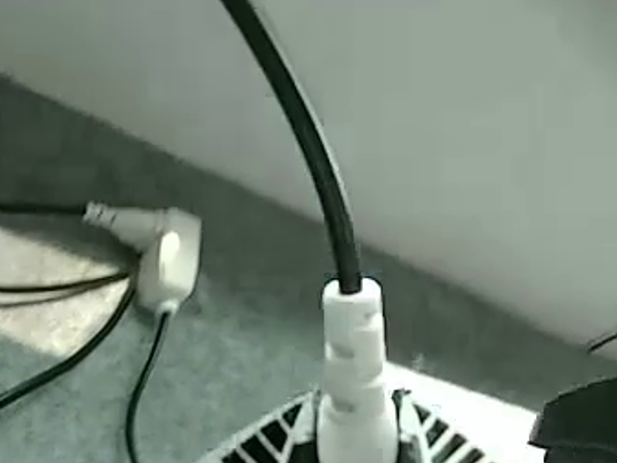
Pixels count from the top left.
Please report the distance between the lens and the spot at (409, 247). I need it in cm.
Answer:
About 61cm
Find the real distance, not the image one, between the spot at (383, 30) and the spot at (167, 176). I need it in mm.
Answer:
About 153mm
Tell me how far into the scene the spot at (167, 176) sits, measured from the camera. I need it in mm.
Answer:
About 505mm
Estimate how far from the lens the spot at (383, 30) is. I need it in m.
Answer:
About 0.47m
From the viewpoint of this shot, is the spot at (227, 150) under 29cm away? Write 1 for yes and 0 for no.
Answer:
0
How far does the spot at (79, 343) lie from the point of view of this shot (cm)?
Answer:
About 40cm
